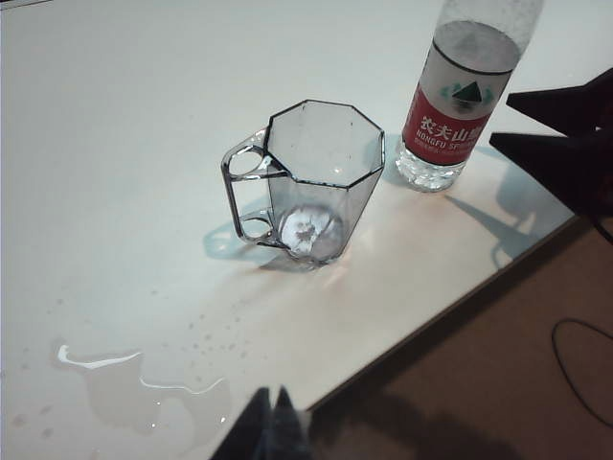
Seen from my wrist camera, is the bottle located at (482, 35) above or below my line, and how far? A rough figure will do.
up by 51 mm

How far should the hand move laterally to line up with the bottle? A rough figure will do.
right by 122 mm

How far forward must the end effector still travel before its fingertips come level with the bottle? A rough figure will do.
265 mm

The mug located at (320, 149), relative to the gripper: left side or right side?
right

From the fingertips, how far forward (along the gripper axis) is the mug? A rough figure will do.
255 mm

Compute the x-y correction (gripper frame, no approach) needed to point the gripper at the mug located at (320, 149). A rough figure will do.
right by 11 mm; down by 26 mm

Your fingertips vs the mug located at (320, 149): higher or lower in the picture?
lower

